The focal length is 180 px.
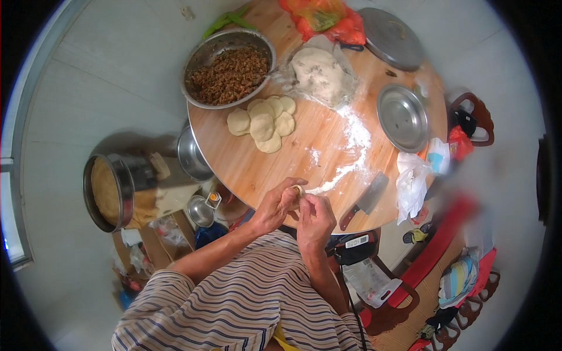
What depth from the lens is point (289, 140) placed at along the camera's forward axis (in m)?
0.66

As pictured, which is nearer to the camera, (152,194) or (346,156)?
(346,156)

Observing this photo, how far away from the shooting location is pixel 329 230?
32.9 cm

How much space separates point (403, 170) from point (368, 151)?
182 mm

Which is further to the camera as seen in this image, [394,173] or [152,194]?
[152,194]

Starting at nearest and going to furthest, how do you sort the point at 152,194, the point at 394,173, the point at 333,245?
the point at 394,173 < the point at 152,194 < the point at 333,245

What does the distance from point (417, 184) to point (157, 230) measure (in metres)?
1.79

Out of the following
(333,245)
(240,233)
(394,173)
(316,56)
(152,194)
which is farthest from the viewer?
(333,245)

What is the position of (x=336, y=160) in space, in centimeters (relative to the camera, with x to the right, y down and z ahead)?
(23.2, -7.2, 65.5)

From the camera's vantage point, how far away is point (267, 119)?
629 millimetres

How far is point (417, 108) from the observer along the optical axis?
0.58 meters

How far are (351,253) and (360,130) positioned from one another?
742 millimetres

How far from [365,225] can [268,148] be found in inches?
19.76

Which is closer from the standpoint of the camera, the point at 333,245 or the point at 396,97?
the point at 396,97

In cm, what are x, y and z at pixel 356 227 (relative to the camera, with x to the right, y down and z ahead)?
(33.2, 19.5, 66.4)

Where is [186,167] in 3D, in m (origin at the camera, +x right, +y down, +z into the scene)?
(-0.587, -0.078, 1.100)

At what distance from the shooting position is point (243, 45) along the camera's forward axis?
612mm

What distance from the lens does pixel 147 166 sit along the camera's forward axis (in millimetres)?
801

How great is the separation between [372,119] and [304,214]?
54.1 cm

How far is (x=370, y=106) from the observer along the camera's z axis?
636 mm

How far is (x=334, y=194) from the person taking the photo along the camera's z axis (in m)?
0.66

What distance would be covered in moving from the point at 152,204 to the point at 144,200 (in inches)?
2.41

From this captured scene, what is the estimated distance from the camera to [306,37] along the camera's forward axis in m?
0.62
